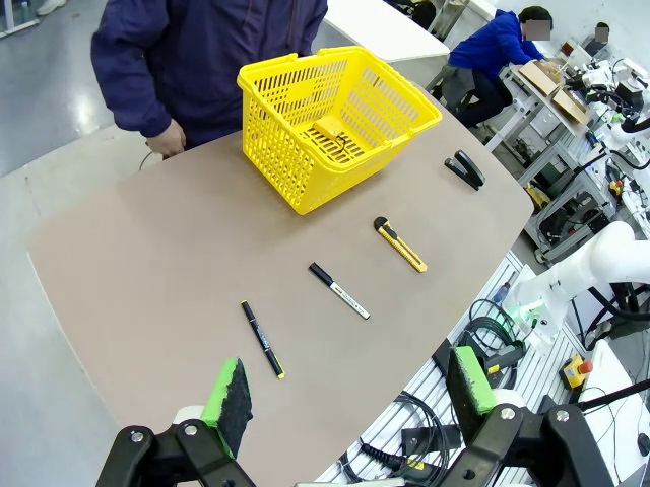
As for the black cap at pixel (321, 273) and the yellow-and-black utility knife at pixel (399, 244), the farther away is the yellow-and-black utility knife.
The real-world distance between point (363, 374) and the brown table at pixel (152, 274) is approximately 14.9 in.
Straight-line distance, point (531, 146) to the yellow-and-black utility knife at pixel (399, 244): 119.4 in.
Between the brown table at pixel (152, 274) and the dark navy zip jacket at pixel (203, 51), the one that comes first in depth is the brown table.
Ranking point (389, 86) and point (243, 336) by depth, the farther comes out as point (389, 86).
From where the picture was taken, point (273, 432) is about 19.5 in away.
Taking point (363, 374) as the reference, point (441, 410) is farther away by 7.8 in.
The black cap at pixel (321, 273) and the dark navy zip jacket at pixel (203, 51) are 19.6 in apart.
